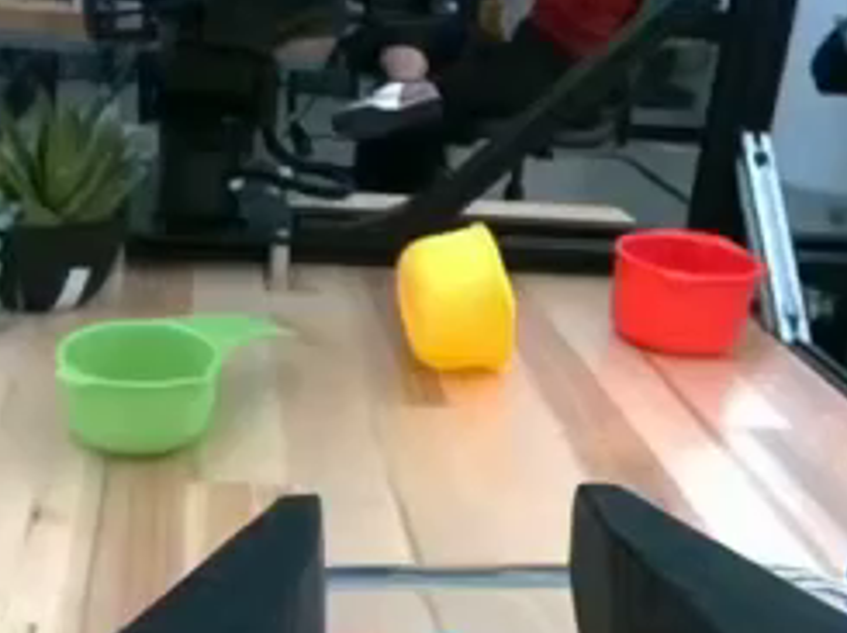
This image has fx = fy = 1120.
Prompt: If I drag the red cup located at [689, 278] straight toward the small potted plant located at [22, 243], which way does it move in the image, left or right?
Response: left

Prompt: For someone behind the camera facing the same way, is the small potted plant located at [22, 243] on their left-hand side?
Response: yes

